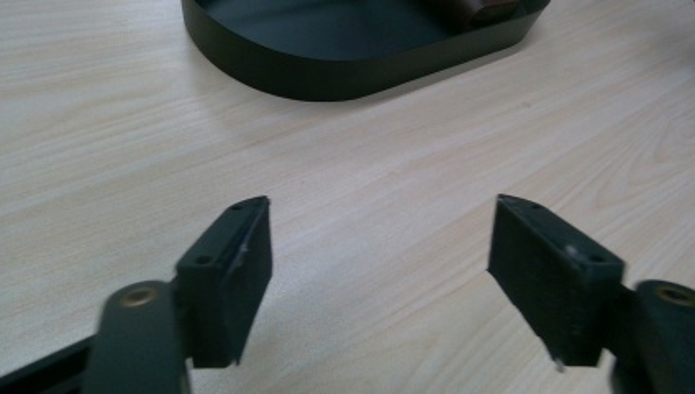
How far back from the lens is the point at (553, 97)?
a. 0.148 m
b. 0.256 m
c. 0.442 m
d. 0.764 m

b

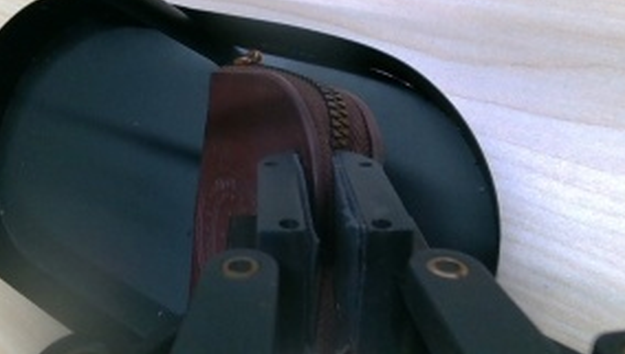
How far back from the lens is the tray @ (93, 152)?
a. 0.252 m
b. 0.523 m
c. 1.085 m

a

